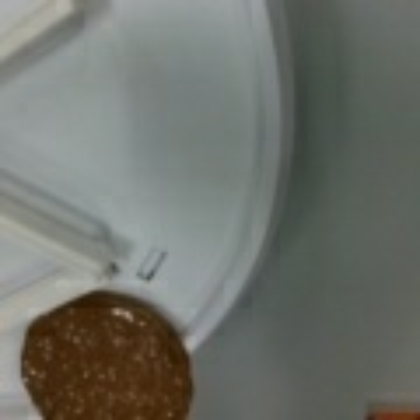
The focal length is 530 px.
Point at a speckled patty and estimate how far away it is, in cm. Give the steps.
Position in the image: (103, 355)
Opposite edges: (22, 355), (187, 355)
Size in pixels = 187 - 22 = 165 px
Physical size: about 6.9 cm
Depth = focal length * physical size / size in pixels = 530 * 6.9 / 165 = 22.2 cm
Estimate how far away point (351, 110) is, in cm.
25.3
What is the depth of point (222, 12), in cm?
15.3
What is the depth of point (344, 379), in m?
0.301
